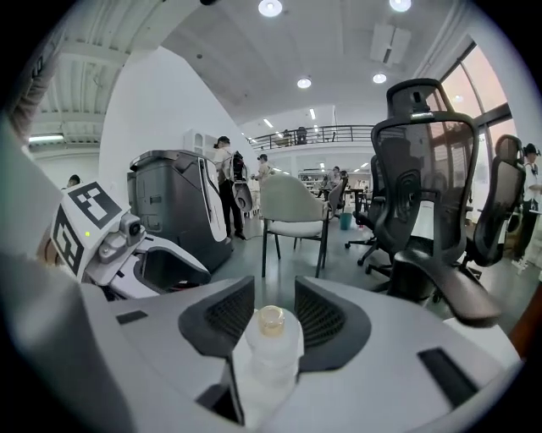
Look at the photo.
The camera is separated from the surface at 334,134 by 4.499 meters.
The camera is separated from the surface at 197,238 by 0.889 meters.
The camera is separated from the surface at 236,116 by 5.196 meters.
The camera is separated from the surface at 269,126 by 5.600 meters.
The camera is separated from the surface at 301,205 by 0.692 meters.
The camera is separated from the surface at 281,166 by 5.676 meters.
